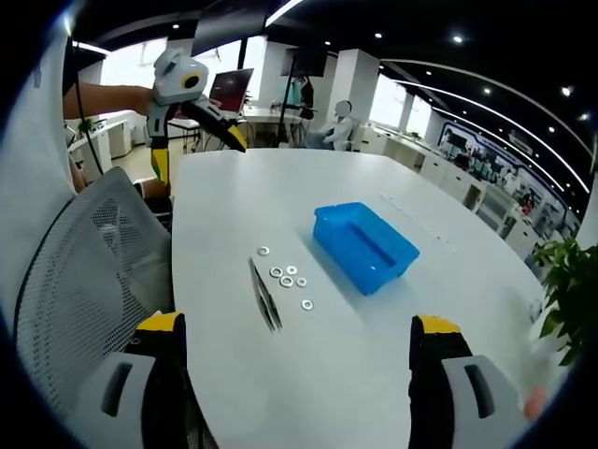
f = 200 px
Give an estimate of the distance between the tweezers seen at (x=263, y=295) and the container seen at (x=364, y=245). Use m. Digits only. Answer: 0.216
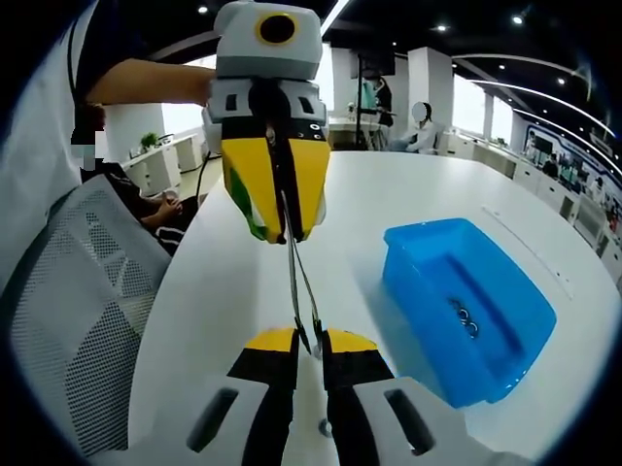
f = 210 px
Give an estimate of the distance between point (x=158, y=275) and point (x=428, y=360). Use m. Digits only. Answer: 0.310
